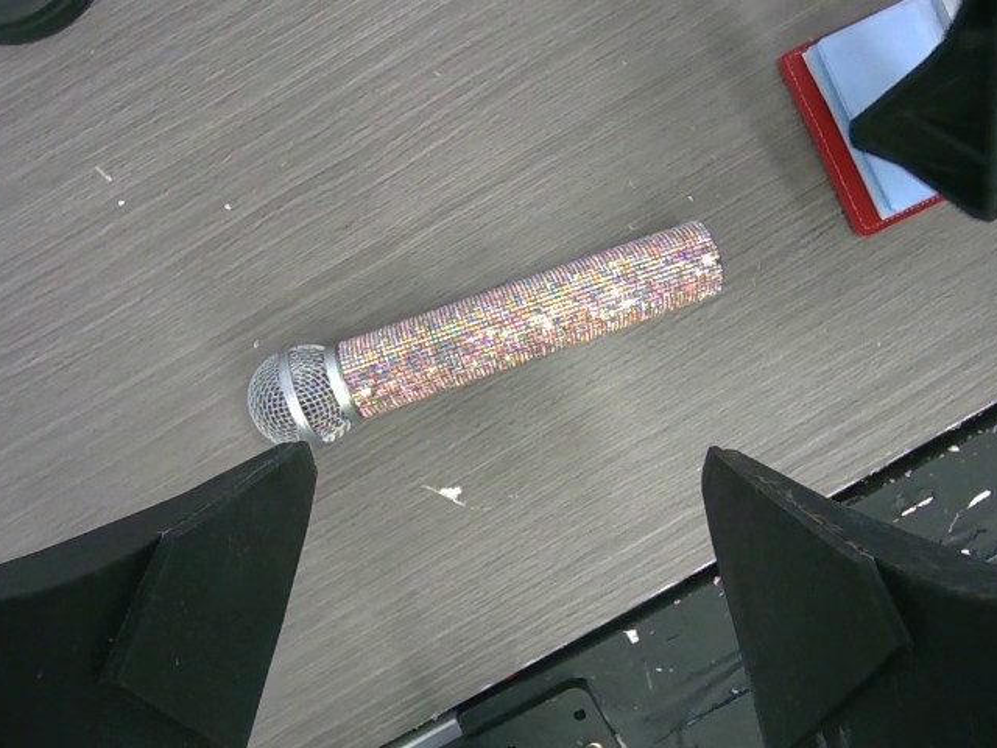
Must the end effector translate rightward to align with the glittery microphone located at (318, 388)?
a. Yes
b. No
b. No
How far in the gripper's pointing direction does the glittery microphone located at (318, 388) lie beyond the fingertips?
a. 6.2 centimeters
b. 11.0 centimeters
b. 11.0 centimeters
